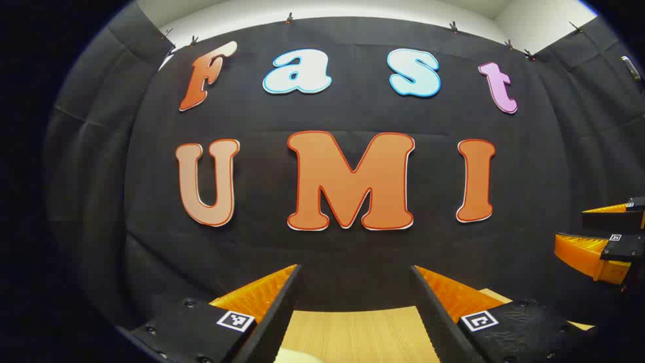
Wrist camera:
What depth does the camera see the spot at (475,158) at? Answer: about 19.4 inches
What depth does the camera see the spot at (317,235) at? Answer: about 23.2 inches
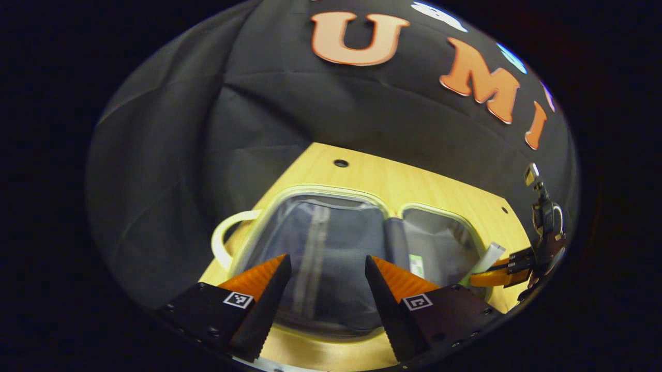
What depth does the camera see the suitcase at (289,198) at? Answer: about 12.2 inches
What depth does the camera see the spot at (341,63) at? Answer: about 15.3 inches
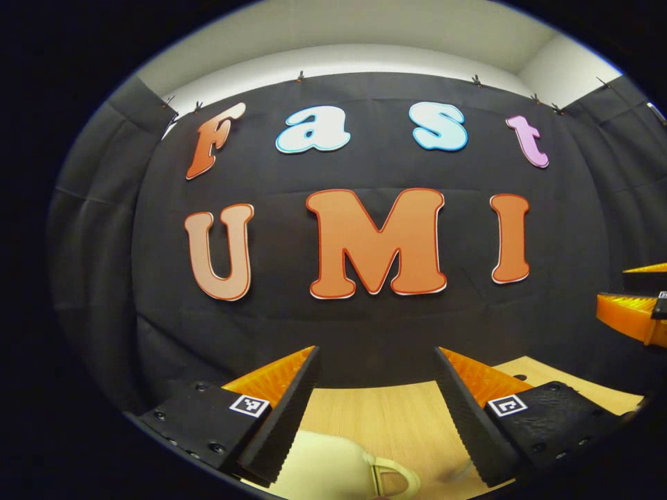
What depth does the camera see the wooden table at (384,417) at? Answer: about 17.5 inches
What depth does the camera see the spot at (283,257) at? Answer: about 22.4 inches
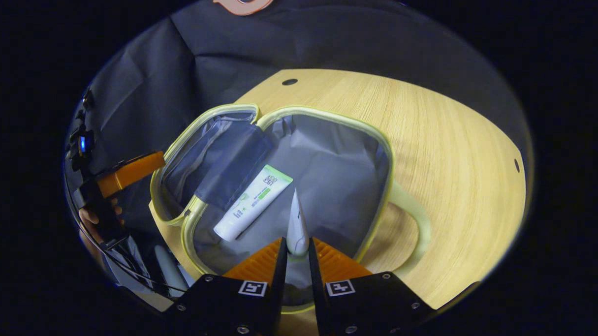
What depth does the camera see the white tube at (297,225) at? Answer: about 5.1 inches
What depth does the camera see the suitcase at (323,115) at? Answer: about 8.9 inches
